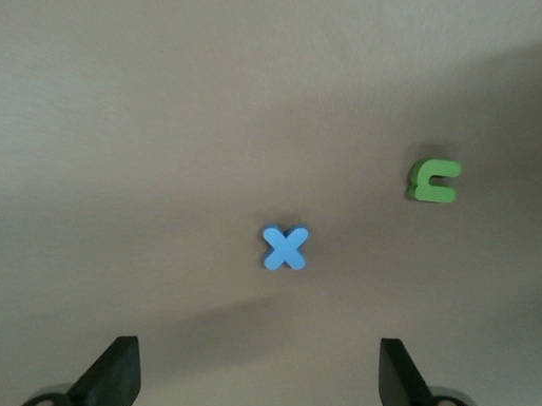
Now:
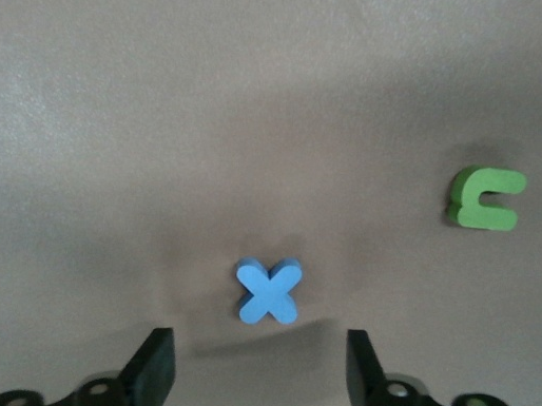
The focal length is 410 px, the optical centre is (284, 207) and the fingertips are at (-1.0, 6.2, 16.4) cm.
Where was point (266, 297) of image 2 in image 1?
[283, 251]
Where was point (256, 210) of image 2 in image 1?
[276, 190]
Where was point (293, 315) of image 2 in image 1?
[302, 264]
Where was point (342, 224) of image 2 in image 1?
[335, 199]
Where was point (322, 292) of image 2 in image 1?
[322, 247]
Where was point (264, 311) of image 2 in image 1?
[281, 261]
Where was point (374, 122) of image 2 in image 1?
[357, 128]
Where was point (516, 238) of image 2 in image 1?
[455, 208]
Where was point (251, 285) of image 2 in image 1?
[273, 242]
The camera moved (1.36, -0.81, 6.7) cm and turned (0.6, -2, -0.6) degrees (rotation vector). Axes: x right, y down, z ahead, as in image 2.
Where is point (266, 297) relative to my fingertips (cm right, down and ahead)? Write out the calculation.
Same point in image 1: (283, 251)
Lens distortion: small
Without the rotation = (283, 251) rotated by (-0.6, 2, 0.6) degrees = (297, 255)
Shift in y = 255 − 297 = -42 px
Pixels from centre = 255 − 207 = 48 px
Depth = (focal length × move down − pixels from centre × move ahead) ÷ shift = (410 × (-0.81) − 48 × 6.7) ÷ (-42) = (-332.1 − 321.6) ÷ (-42) = -653.7 ÷ (-42) = 15.6 cm
Right of the camera = (x − centre x) × depth ÷ focal length = (266 − 284) × 15.6 ÷ 410 = -0.7 cm
Down from the camera = (y − centre y) × depth ÷ focal length = (297 − 207) × 15.6 ÷ 410 = 3.4 cm
From the fingertips = (right, down, depth) − fingertips = (-0.7, 3.4, 15.6) − (-1.0, 6.2, 16.4) = (0.3, -2.8, -0.8) cm
Between the fingers? no
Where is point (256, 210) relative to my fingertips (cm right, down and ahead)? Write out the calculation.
Same point in image 1: (276, 190)
Lens distortion: small
Without the rotation = (276, 190) rotated by (-0.6, 2, 0.6) degrees = (290, 194)
Shift in x = 290 − 256 = 34 px
Pixels from centre = 290 − 284 = 6 px
Depth = (focal length × move right − pixels from centre × move ahead) ÷ shift = (410 × 1.36 − 6 × 6.7) ÷ 34 = (557.6 − 40.2) ÷ 34 = 517.4 ÷ 34 = 15.2 cm
Right of the camera = (x − centre x) × depth ÷ focal length = (256 − 284) × 15.2 ÷ 410 = -1.0 cm
Down from the camera = (y − centre y) × depth ÷ focal length = (210 − 207) × 15.2 ÷ 410 = 0.1 cm
From the fingertips = (right, down, depth) − fingertips = (-1.0, 0.1, 15.2) − (-1.0, 6.2, 16.4) = (0.0, -6.1, -1.2) cm
Between the fingers? no
